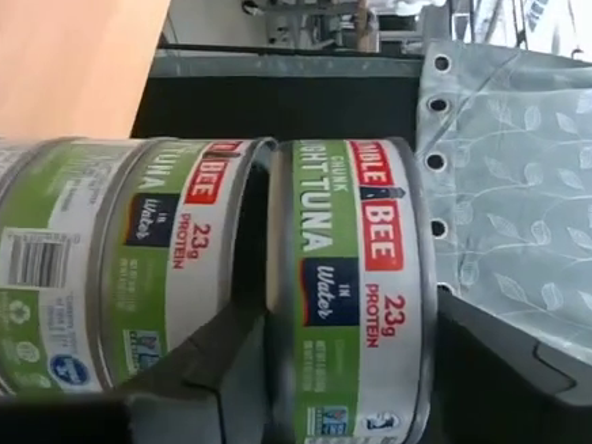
The camera's distance to point <274, 98> is greater than its distance to the stacked tins at <207, 284> by 113.7 centimetres.
The camera's distance to point <361, 382> is greater than its distance to point <513, 364> by 2.2 centimetres.
The camera's distance to point <247, 145> is greater than its distance to point <346, 291> by 3.0 centimetres.
From where the picture was taken, point <446, 348> is about 8.4 centimetres away.
